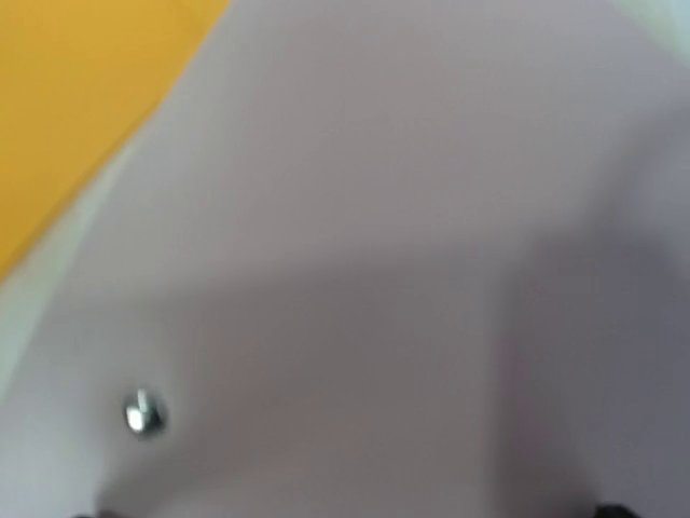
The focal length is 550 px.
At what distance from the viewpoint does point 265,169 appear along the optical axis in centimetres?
10.6

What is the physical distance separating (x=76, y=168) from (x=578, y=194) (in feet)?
0.340

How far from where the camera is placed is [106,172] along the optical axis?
111 millimetres

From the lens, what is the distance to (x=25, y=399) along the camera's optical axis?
0.370ft

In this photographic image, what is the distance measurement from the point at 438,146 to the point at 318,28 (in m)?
0.034

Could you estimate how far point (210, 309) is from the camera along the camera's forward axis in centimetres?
10.7

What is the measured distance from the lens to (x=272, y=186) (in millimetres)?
106

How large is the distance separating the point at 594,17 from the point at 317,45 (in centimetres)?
5.6

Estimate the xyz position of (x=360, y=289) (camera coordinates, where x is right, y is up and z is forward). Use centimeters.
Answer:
(0.4, -0.6, 10.3)

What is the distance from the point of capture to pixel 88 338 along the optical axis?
0.111 m

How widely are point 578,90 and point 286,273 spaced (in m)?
0.067

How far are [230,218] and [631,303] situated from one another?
0.079 m

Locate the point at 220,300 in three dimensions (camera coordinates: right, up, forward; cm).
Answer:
(-2.3, -0.8, 10.7)

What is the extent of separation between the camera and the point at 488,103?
10.1 centimetres

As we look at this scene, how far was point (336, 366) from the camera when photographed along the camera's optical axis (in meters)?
0.103

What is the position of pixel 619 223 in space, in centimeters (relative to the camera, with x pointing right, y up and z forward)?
(5.3, 0.7, 9.7)

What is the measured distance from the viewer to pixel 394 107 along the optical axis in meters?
0.103

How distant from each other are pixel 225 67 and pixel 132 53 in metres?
0.023
